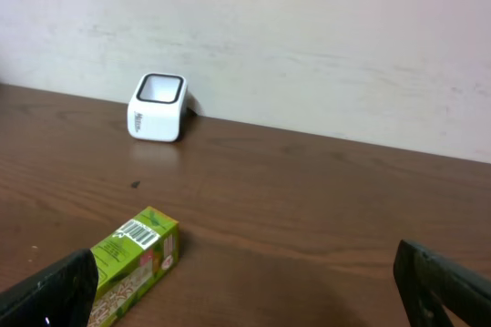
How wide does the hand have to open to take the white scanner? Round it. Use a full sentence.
The width across the white scanner works out to 4 inches.
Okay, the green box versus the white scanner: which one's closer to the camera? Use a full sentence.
In the depth comparison of the green box and the white scanner, the closer one is the green box.
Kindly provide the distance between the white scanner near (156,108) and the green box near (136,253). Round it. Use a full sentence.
The white scanner near (156,108) and the green box near (136,253) are 12 inches apart.
